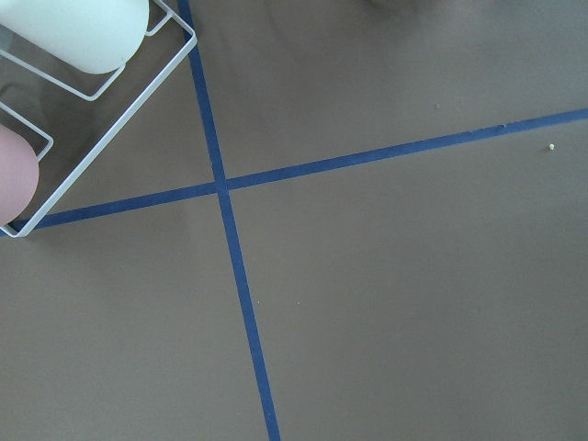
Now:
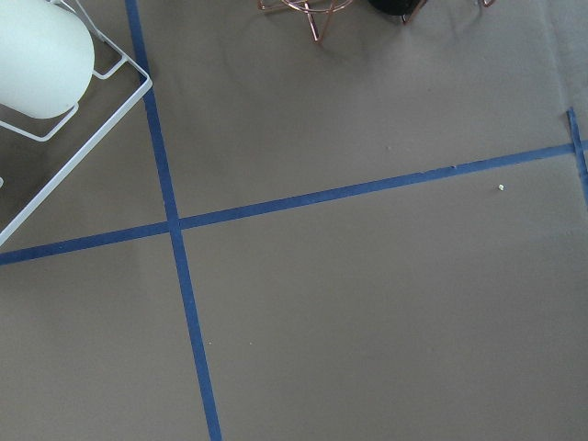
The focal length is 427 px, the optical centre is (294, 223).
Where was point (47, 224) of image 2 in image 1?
[96, 185]
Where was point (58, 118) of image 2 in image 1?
[106, 77]
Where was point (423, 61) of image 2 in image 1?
[473, 14]
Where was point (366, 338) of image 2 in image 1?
[412, 298]
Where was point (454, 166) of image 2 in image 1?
[504, 125]
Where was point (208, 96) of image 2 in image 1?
[253, 54]
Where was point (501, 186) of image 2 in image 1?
[551, 146]
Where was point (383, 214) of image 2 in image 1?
[431, 174]
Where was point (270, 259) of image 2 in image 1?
[317, 220]
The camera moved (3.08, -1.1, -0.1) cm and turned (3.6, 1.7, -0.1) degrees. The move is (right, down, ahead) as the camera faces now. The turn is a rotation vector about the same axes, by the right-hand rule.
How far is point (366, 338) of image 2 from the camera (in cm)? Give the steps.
Match in image 1: (412, 298)
Lens distortion: small
Corrected for the turn = (412, 298) rotated by (-3.6, -1.7, 0.1) degrees = (400, 326)
Disparity in x = 400 - 366 = 34 px
Pixels from centre = 400 - 294 = 106 px
Depth = (focal length * move right - pixels from centre * move ahead) / disparity = (427 * 3.08 - 106 * (-0.1)) / 34 = (1315.16 - (-10.6)) / 34 = 1325.76 / 34 = 39.0 cm
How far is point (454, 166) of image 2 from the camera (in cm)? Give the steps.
Match in image 1: (504, 125)
Lens distortion: small
Corrected for the turn = (504, 125) rotated by (-3.6, -1.7, 0.1) degrees = (486, 154)
Disparity in x = 486 - 454 = 32 px
Pixels from centre = 486 - 294 = 192 px
Depth = (focal length * move right - pixels from centre * move ahead) / disparity = (427 * 3.08 - 192 * (-0.1)) / 32 = (1315.16 - (-19.2)) / 32 = 1334.36 / 32 = 41.7 cm
